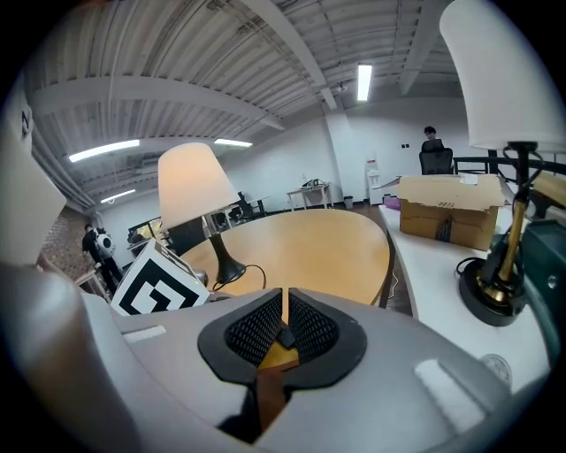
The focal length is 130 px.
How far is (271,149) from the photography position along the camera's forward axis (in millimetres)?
4119

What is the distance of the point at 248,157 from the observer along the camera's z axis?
4588 millimetres

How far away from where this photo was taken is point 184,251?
1463 millimetres

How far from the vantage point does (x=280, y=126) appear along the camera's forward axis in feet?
11.349

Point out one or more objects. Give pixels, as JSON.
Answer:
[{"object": "thin slit", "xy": [286, 323]}]

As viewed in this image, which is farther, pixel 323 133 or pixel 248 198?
pixel 248 198

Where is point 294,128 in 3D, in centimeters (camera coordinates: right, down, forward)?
(30.9, -287.1, 355.5)

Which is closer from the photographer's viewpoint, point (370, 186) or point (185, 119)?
point (185, 119)

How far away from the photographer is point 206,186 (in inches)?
9.82

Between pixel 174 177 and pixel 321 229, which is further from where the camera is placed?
pixel 321 229

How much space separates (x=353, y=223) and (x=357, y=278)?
0.332m

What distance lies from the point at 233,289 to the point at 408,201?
50.8 cm

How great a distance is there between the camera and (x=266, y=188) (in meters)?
4.768

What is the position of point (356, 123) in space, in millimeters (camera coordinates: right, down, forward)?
(1852, -2561, 2702)

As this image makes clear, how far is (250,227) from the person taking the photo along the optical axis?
85.8cm

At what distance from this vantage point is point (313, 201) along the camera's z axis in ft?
13.827

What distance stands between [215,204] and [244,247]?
0.339m

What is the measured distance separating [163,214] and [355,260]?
46.3 centimetres
